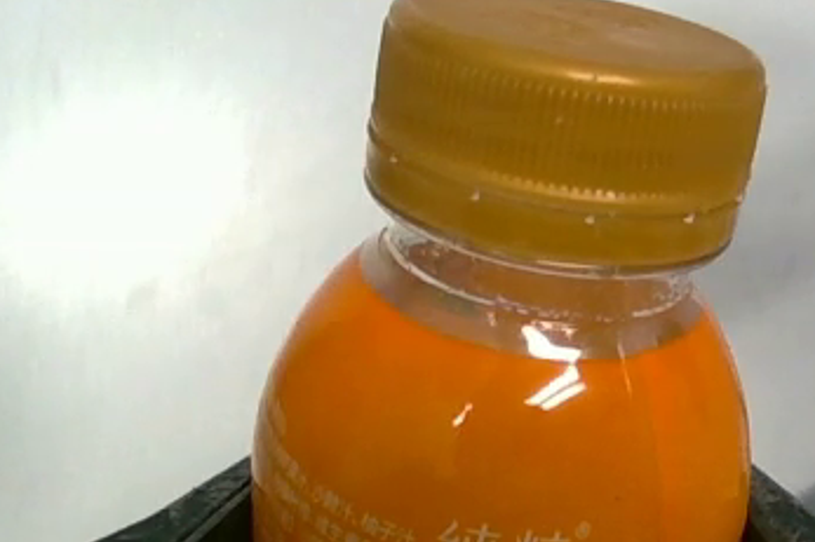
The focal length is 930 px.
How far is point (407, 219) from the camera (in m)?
0.094
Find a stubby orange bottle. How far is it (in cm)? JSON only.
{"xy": [499, 463], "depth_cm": 9.2}
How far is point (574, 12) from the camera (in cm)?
10.3
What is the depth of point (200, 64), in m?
0.359
